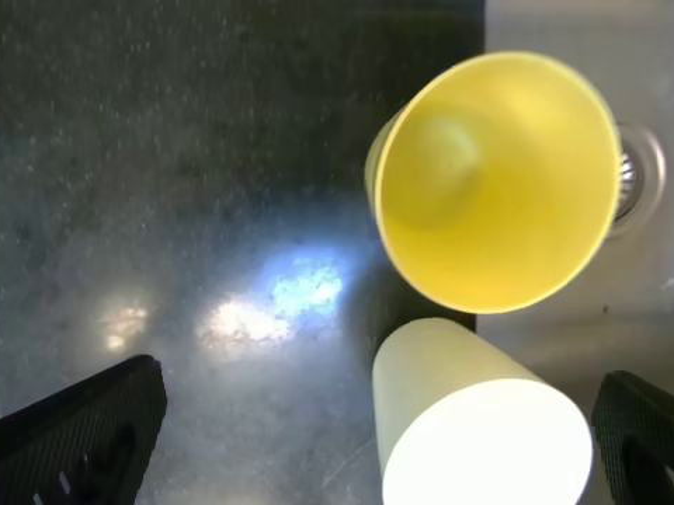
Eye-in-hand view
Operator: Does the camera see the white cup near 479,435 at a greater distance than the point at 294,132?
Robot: no
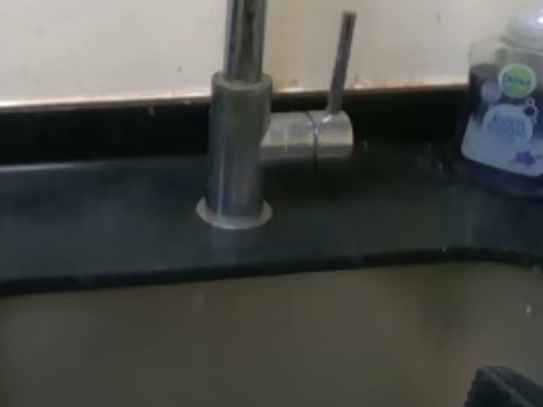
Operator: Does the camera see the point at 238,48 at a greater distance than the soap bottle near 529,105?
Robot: no
